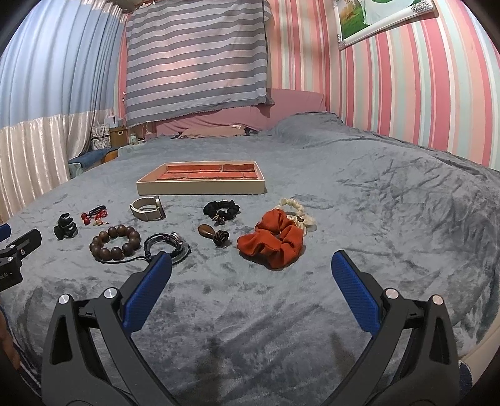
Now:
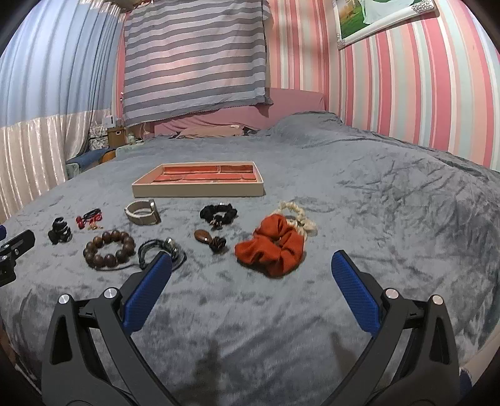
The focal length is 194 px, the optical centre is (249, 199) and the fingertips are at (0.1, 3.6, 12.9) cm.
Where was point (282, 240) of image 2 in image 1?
[283, 234]
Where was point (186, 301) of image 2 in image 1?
[191, 290]
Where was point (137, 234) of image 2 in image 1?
[143, 229]
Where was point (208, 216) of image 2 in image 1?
[211, 212]
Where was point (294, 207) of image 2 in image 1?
[294, 203]
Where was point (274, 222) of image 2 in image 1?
[275, 217]
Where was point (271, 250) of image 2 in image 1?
[272, 243]
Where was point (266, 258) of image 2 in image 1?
[267, 250]
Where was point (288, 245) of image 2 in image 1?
[288, 238]
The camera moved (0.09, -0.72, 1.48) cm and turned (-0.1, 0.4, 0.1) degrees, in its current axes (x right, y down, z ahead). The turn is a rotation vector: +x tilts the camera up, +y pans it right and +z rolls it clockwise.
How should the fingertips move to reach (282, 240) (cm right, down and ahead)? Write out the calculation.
Match in image 1: (283, 234)
Lens distortion: small
Without the rotation = (283, 234) rotated by (0.1, -0.4, -0.1) degrees = (282, 234)
Parallax in y = 234 - 240 = -6 px, too small to triangulate
Estimated depth ≈ 26.0 cm
Right of the camera ≈ 4.5 cm
Down from the camera ≈ 5.7 cm
Offset = (right, down, depth) - fingertips = (4.5, 5.7, 26.0) - (0.1, 3.6, 12.9) = (4.4, 2.1, 13.1) cm
Between the fingers? no
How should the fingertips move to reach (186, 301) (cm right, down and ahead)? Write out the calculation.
Match in image 1: (191, 290)
Lens distortion: too large to triangulate
Estimated depth ≈ 18.0 cm
Right of the camera ≈ -6.8 cm
Down from the camera ≈ 11.0 cm
Offset = (right, down, depth) - fingertips = (-6.8, 11.0, 18.0) - (0.1, 3.6, 12.9) = (-6.9, 7.4, 5.1) cm
Between the fingers? no
